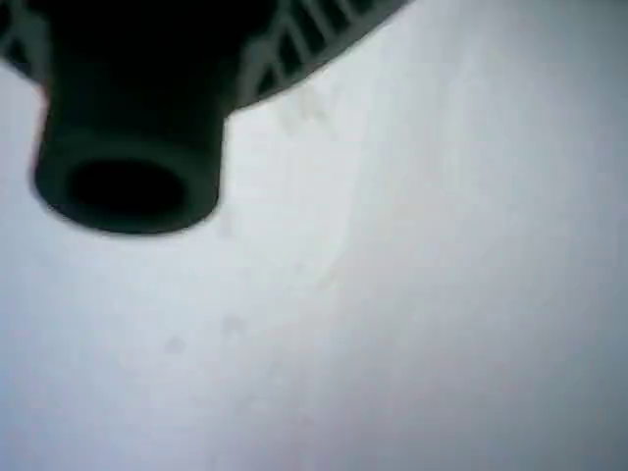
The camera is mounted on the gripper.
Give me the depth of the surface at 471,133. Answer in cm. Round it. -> approximately 12 centimetres
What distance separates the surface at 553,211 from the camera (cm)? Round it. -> approximately 12 centimetres
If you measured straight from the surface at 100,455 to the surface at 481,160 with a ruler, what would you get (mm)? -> approximately 163 millimetres
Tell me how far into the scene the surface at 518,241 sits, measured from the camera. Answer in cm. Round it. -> approximately 13 centimetres
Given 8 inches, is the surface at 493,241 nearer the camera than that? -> yes
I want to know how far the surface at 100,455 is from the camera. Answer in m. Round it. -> approximately 0.16 metres
